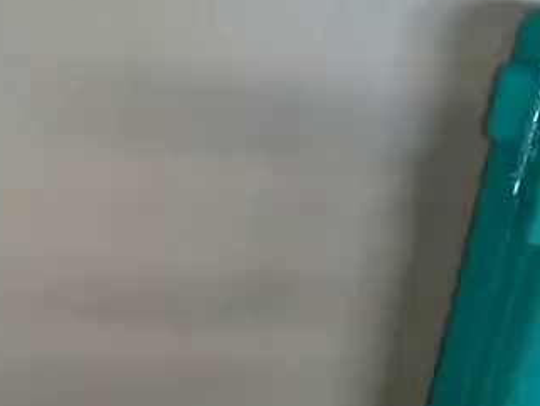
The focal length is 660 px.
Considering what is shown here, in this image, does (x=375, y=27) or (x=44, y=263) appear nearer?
(x=44, y=263)

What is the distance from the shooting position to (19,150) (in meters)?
0.285

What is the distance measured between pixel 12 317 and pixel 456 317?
0.240 meters

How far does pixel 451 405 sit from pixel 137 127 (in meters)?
0.231

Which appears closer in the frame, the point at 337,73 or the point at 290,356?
the point at 337,73

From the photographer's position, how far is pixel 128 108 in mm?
296

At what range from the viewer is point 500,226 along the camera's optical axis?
0.343 m

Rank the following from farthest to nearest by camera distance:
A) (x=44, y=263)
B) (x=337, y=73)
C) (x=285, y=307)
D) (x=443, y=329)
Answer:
(x=443, y=329)
(x=285, y=307)
(x=337, y=73)
(x=44, y=263)

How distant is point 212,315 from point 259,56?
0.433 ft

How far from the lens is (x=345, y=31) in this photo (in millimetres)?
323

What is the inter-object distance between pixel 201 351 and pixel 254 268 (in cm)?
5.3

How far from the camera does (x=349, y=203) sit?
0.348 meters

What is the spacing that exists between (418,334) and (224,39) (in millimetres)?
203

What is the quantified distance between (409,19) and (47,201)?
19.5 cm

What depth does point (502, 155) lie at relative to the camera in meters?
0.345

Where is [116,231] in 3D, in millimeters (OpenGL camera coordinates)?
(-74, -14, -309)

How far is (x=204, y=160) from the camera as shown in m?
0.315

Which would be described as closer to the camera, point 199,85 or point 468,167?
point 199,85

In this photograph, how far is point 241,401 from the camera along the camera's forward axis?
0.358m

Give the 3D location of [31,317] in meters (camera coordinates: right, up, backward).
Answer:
(-0.117, -0.056, -0.306)

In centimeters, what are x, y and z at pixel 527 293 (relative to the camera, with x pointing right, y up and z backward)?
(12.0, -4.3, -32.0)

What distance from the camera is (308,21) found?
31.5 centimetres

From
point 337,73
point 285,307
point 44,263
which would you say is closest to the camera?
point 44,263
